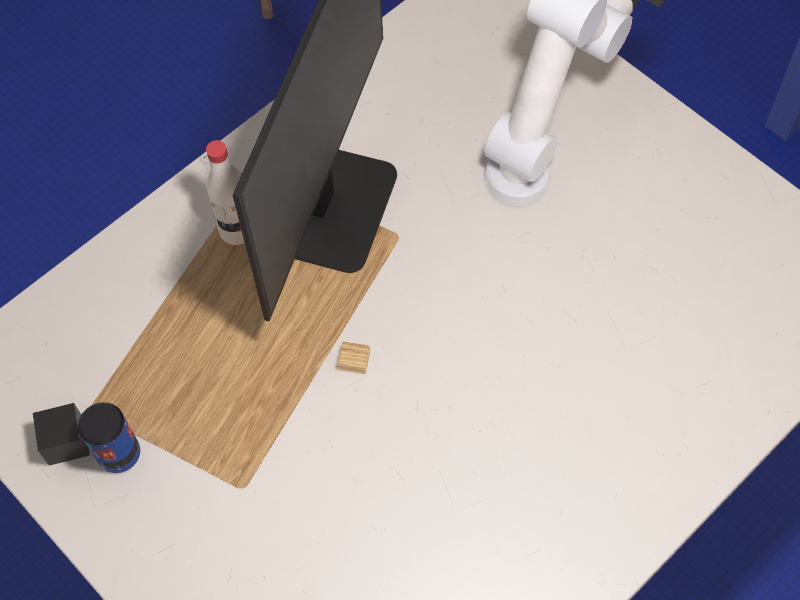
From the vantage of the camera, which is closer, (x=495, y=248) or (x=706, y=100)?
(x=495, y=248)

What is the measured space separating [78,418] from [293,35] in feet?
5.635

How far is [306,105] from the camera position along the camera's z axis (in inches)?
69.64

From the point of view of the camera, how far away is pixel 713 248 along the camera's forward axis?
2052 mm

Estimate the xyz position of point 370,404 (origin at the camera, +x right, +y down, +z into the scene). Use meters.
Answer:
(-0.045, 0.160, 1.937)

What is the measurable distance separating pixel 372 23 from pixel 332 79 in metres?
0.198

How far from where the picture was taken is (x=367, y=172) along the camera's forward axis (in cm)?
212.2

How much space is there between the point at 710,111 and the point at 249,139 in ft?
4.865

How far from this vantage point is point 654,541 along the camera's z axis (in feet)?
5.994

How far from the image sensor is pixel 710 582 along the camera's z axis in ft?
8.677

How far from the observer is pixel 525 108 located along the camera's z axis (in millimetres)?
1955

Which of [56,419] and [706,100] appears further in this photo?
[706,100]

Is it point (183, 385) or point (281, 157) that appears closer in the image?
point (281, 157)

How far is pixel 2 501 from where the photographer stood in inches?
108.75

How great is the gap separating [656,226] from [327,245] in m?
0.538

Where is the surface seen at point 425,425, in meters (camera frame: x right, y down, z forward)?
(0.039, 0.190, 1.919)

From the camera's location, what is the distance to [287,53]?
3.324m
